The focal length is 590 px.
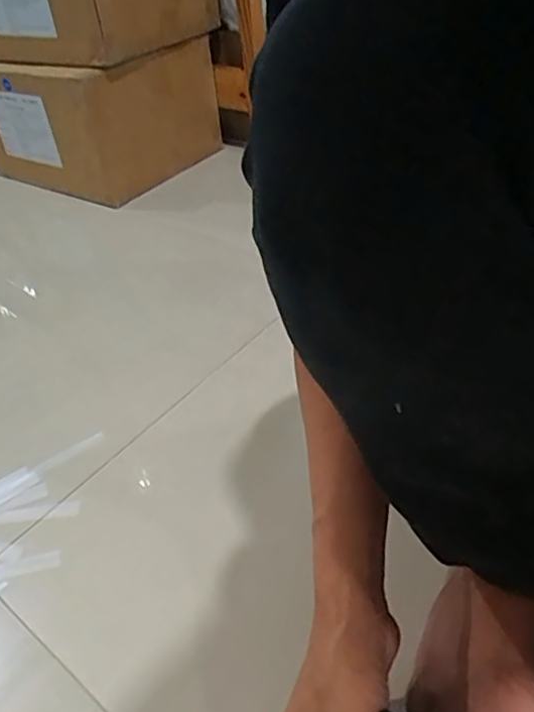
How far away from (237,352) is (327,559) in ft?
1.354

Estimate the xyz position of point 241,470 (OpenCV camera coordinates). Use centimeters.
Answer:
(-2.7, 12.0, 63.2)

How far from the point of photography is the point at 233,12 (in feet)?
3.991

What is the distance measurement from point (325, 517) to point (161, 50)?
3.344 feet

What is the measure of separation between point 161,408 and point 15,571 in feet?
0.761

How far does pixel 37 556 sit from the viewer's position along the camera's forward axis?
0.582m

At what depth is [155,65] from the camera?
1106 mm

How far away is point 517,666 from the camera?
16.58 inches

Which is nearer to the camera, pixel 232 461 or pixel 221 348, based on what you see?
pixel 232 461

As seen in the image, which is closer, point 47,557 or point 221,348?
point 47,557

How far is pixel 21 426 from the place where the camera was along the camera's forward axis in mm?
738

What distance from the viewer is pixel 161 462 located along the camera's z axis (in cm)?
65.7

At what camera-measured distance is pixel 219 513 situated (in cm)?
59.6

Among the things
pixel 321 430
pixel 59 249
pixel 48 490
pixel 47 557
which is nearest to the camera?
pixel 321 430

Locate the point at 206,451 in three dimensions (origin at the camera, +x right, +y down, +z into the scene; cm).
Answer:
(-6.8, 10.5, 66.4)

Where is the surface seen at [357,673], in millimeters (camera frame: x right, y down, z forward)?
(55, 193, 376)

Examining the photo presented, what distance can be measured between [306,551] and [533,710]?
0.212 m

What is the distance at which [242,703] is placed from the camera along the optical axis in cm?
47.5

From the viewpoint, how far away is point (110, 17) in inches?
38.52

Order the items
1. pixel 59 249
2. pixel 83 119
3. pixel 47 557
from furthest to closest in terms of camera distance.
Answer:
pixel 59 249 → pixel 83 119 → pixel 47 557

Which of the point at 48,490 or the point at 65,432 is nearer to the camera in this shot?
the point at 48,490

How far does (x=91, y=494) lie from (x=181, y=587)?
152 millimetres

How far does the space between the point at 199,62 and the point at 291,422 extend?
0.894 m
